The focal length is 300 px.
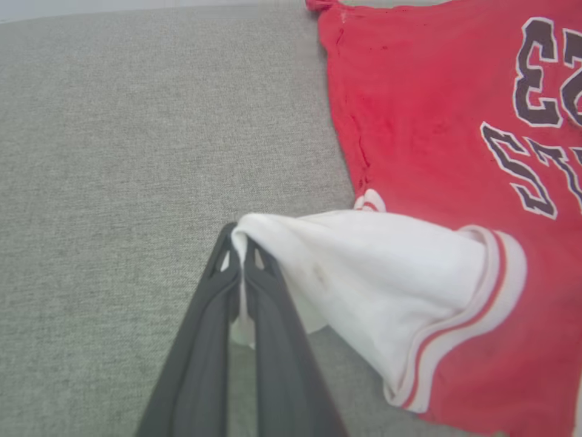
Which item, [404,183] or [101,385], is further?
[404,183]

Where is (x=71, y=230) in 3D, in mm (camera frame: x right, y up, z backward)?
(-114, -6, -143)

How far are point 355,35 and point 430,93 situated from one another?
0.087m

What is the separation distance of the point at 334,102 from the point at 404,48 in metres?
0.097

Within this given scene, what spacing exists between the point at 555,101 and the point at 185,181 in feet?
0.912

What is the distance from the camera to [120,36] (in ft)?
0.842

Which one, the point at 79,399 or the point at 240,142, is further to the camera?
the point at 240,142

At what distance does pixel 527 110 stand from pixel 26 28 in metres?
0.470

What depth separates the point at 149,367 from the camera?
12.0 cm

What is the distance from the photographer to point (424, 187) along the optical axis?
7.33 inches

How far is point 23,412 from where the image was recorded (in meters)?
0.106

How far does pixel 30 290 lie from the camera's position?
12.6 centimetres

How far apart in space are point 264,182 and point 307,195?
0.084 ft

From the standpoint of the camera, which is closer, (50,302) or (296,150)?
(50,302)

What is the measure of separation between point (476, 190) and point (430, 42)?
0.147m

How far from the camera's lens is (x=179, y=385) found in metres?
0.054

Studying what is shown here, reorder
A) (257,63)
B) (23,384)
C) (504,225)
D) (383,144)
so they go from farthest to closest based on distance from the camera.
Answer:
(257,63)
(383,144)
(504,225)
(23,384)

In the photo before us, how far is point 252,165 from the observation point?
7.03 inches

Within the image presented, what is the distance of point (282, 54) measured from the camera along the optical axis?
25.0 centimetres

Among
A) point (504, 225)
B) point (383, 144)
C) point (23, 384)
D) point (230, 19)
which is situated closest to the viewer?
point (23, 384)

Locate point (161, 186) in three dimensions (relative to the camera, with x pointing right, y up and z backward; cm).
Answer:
(-7.4, 1.9, -16.3)

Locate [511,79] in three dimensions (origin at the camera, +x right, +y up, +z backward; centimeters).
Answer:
(16.8, 10.6, -23.4)

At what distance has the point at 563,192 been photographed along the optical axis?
19.0 cm
